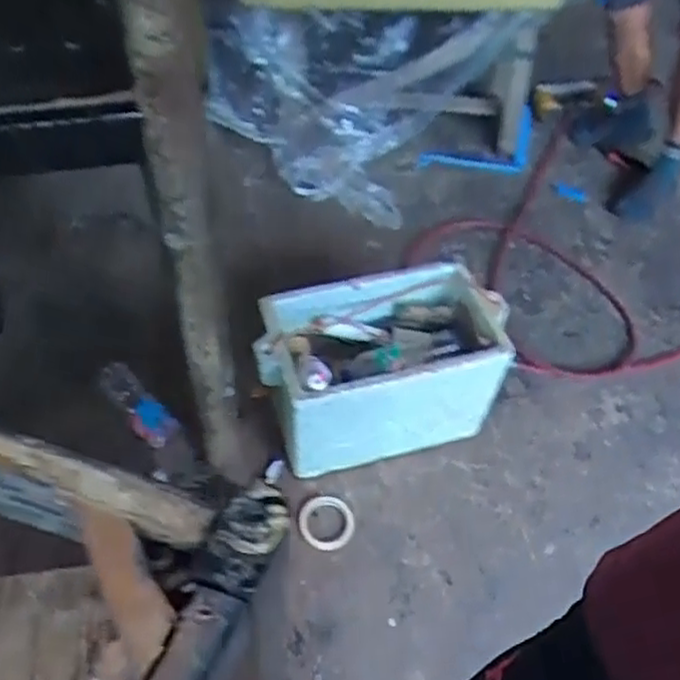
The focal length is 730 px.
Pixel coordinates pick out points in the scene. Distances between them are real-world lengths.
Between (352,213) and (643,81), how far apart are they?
84.3 centimetres

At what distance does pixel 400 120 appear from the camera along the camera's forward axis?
6.552 feet

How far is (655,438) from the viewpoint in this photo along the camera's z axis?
144.3 cm

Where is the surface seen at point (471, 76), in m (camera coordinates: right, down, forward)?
(0.341, -0.683, 1.886)

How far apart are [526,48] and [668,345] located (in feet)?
2.70

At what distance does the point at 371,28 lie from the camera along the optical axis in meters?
1.81

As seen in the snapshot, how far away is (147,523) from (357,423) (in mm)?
938

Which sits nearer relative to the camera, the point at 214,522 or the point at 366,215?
the point at 214,522

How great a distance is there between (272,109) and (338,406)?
986mm

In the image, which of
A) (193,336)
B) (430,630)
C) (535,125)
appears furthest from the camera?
(535,125)

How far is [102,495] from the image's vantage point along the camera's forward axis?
0.35m

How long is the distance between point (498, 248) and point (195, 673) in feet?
5.22

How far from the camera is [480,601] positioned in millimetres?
1275

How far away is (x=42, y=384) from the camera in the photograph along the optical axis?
4.925 feet

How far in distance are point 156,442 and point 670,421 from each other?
104.0 centimetres

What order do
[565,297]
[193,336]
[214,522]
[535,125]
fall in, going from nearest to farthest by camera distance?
1. [214,522]
2. [193,336]
3. [565,297]
4. [535,125]

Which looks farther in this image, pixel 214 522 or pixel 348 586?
pixel 348 586

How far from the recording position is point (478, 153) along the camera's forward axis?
82.14 inches

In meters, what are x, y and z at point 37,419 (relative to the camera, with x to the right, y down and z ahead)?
(-0.642, 0.169, 1.545)

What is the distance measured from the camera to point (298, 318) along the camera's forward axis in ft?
4.34

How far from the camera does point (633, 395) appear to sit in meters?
1.53

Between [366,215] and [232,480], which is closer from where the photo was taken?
[232,480]

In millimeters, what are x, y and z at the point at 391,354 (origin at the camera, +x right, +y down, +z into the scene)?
(89, 25, 1259)
